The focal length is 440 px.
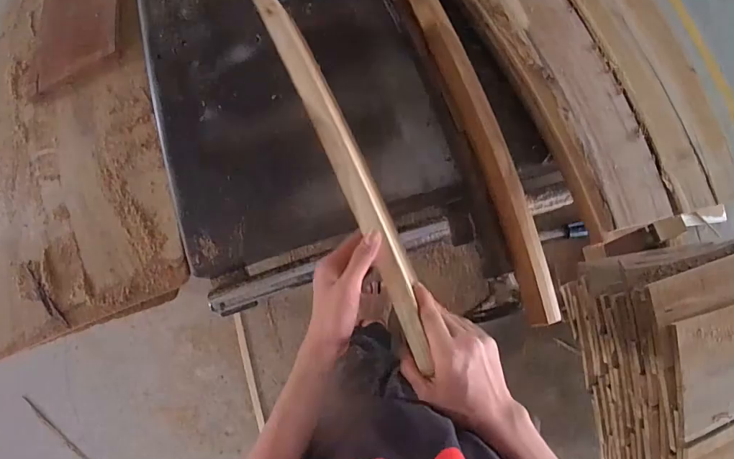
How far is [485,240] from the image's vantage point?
59.6 cm

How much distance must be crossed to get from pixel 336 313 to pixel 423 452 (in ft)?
0.547

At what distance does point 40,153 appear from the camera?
0.664 meters

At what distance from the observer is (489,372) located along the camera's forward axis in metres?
0.404

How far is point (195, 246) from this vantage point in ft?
2.000

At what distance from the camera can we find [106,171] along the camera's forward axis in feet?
2.126

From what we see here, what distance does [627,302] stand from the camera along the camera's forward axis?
862mm

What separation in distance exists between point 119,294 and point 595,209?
690 millimetres

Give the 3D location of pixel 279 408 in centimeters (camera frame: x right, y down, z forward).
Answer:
(-8.8, 17.9, 41.5)

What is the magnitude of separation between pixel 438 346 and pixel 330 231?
0.886 ft

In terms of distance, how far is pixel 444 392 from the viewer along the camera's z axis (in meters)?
0.400

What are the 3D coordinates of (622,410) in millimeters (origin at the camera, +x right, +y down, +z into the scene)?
(660, 420, 920)

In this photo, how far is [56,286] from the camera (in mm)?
611

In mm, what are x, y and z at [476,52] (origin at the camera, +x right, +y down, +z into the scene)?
(175, -292, 662)

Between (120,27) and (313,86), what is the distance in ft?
1.664

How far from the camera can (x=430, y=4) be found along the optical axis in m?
0.568
